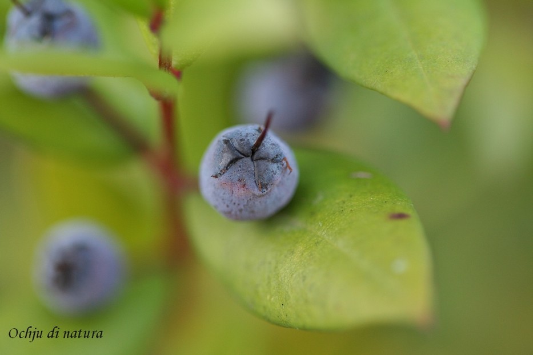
Operator: Is the green leaf seen at [324, 250] less than 0.12 m away from where the picture was taken?
Robot: yes
Operator: Find the depth of the red plant stem seen at [170, 158]. Answer in metres.
Robot: It's 0.08 m away.
Operator: Of the two, point [125, 153] and the dried stem on berry seen at [263, 132], which is closest to the camera?
Robot: I'd say the dried stem on berry seen at [263, 132].
Operator: What depth would a depth sensor at the camera report for point [514, 130]? Answer in metres.
Robot: Approximately 0.09 m.
